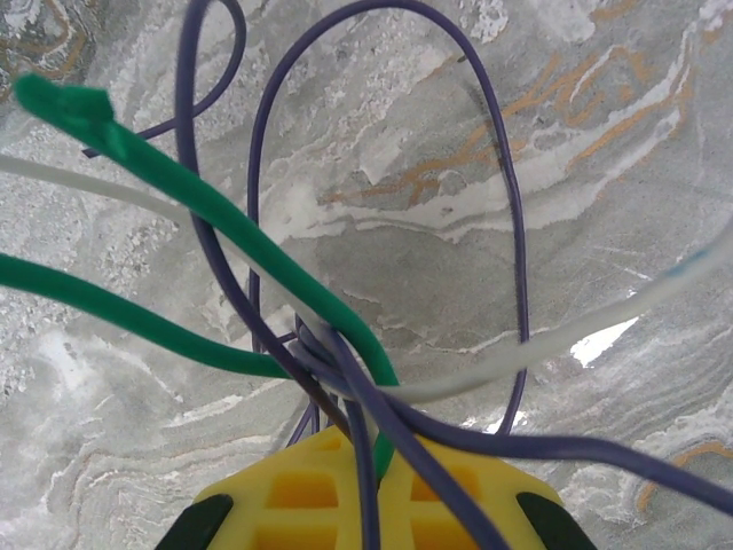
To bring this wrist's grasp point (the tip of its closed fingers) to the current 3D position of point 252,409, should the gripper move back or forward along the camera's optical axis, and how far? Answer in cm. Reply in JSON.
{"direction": "forward", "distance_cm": 3.0}

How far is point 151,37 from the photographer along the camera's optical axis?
0.11m

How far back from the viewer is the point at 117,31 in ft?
0.35

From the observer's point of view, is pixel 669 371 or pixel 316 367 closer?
pixel 316 367

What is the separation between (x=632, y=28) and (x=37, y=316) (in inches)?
6.56

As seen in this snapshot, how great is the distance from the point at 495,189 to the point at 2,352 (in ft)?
0.47

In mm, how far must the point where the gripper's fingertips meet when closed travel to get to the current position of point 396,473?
24

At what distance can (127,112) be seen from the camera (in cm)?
11.1

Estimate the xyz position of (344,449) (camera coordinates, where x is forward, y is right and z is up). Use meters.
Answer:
(0.080, -0.004, -0.031)

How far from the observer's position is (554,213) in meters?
0.10

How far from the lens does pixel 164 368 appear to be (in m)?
0.12

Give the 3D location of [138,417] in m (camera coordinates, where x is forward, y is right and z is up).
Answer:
(0.128, -0.066, -0.041)

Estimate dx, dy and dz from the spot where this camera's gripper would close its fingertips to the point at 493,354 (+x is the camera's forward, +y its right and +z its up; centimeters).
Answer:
(1.9, 3.0, 1.6)

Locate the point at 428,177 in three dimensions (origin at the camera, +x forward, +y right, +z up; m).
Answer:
(0.106, 0.014, 0.023)

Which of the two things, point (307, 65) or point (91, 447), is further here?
point (91, 447)

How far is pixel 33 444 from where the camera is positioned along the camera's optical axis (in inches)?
5.28

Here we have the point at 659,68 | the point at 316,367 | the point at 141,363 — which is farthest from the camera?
the point at 141,363

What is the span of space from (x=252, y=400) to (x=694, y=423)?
0.11 meters

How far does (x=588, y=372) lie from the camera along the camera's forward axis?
4.32 inches

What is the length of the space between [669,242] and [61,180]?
15.2cm

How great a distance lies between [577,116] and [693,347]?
2.42 inches

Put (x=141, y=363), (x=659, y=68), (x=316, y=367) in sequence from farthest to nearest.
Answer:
(x=141, y=363) > (x=659, y=68) > (x=316, y=367)

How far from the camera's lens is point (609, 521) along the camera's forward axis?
4.59 inches

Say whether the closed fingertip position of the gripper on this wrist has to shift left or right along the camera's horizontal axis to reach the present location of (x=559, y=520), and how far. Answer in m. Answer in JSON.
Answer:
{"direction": "right", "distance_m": 0.024}

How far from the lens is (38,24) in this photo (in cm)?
11.0

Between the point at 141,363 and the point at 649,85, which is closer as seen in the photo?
the point at 649,85

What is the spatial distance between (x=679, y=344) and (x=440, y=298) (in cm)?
5.8
